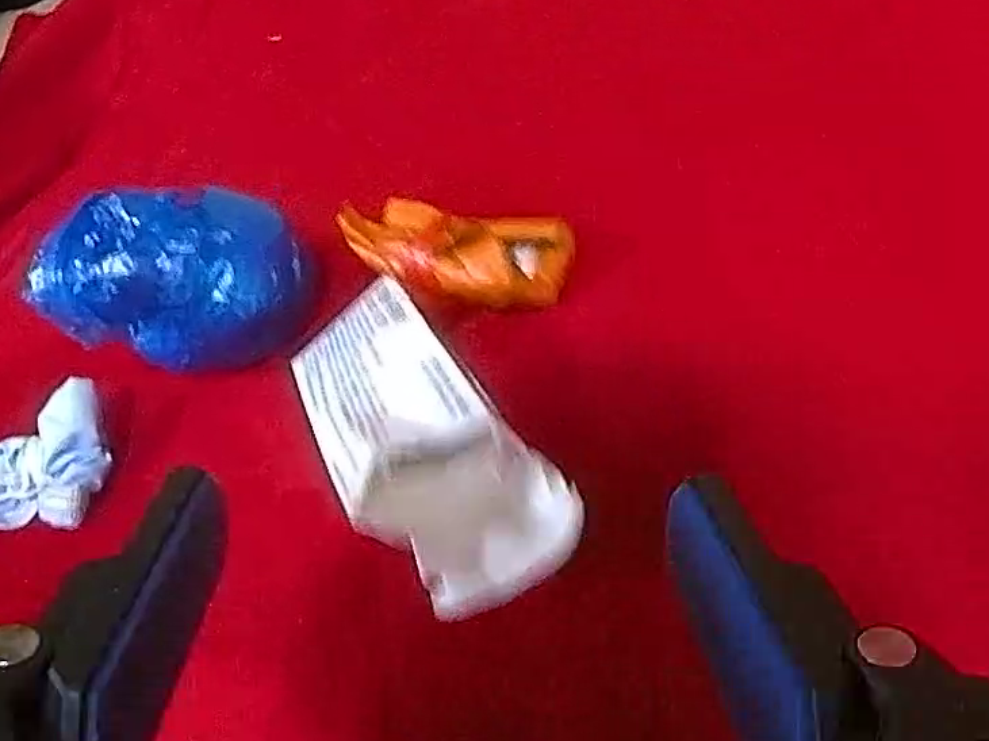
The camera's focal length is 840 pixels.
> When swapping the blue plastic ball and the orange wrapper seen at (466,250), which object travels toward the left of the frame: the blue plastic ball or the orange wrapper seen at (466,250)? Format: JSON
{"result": "the orange wrapper"}
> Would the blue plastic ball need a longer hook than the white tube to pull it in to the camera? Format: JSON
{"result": "yes"}
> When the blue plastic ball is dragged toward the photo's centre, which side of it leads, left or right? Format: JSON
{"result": "right"}
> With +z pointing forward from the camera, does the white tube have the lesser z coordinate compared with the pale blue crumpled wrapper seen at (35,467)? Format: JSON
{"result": "yes"}
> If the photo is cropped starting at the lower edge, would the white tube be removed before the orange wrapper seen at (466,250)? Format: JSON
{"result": "yes"}
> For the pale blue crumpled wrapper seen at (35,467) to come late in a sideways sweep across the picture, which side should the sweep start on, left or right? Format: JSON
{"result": "right"}
